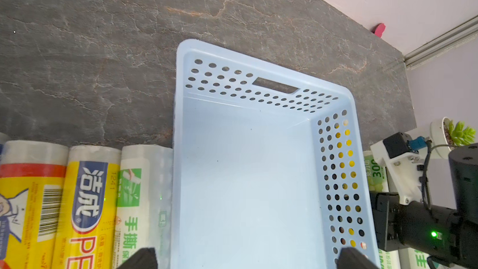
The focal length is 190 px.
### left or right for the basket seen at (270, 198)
Right

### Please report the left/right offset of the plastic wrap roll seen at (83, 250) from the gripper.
12.5 centimeters left

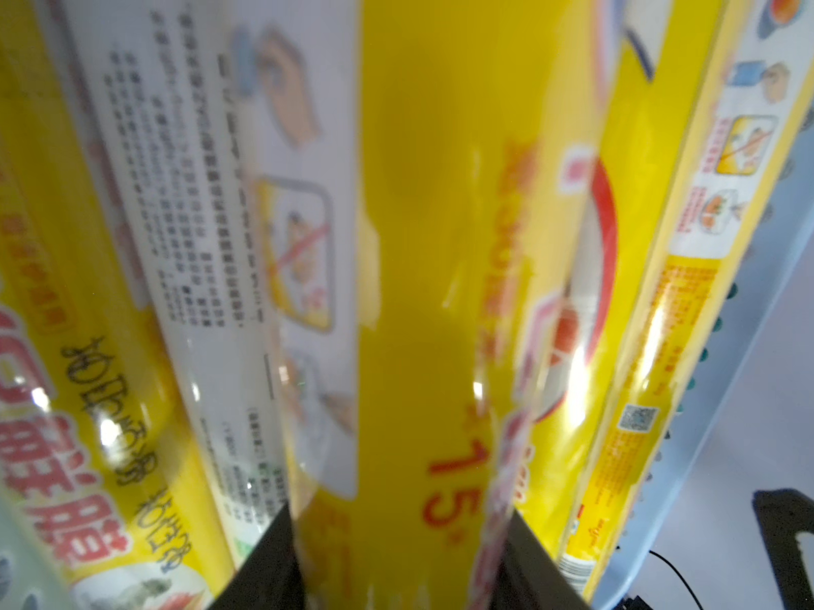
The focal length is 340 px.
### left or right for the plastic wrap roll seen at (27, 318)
Left

